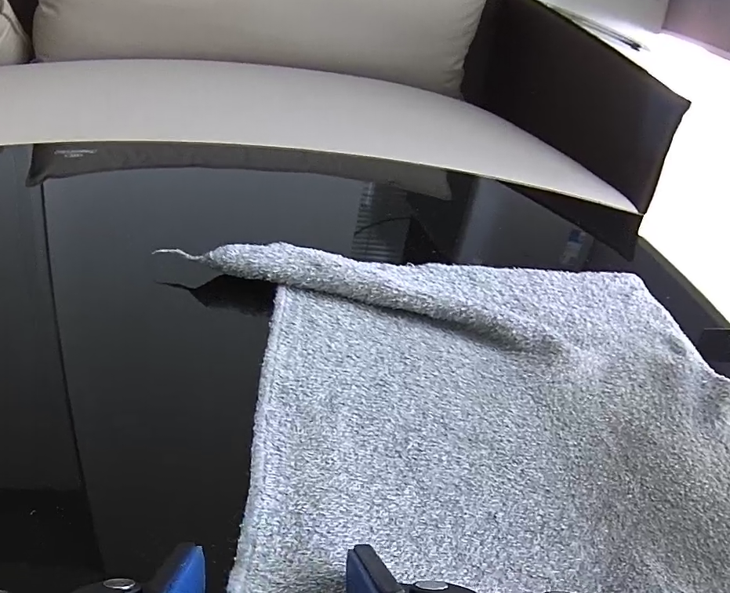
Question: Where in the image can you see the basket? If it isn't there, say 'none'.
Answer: none

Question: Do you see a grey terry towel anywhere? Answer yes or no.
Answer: yes

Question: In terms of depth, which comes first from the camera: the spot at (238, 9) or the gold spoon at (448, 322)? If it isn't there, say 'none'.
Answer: none

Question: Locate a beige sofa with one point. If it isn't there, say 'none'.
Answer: (187, 99)

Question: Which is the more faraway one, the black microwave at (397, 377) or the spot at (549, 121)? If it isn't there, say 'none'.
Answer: none

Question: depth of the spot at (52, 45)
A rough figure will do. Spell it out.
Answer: one thousand twenty-two millimetres

